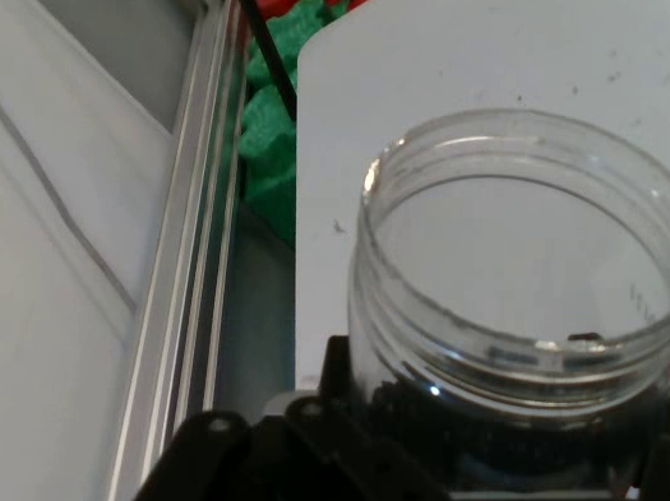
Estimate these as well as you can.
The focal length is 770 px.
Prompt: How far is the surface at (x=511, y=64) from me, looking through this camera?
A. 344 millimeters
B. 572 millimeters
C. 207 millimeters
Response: B.

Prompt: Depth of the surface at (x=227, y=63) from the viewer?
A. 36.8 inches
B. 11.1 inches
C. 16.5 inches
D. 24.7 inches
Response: A.

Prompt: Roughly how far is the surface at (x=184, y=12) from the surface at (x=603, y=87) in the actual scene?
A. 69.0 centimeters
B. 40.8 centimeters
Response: A.

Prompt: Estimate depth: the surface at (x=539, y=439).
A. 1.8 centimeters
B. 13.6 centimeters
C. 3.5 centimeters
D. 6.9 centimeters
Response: B.

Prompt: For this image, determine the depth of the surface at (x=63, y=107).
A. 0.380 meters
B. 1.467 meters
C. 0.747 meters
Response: C.

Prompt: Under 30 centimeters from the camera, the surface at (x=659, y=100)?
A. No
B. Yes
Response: A.

